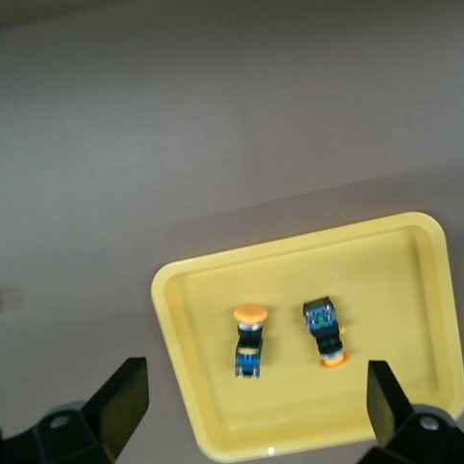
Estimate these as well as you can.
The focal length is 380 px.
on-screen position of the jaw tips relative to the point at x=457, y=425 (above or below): Above.
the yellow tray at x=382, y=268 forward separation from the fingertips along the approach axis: 0.274 m.
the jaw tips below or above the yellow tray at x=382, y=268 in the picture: Below.
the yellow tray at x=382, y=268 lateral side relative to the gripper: Right.
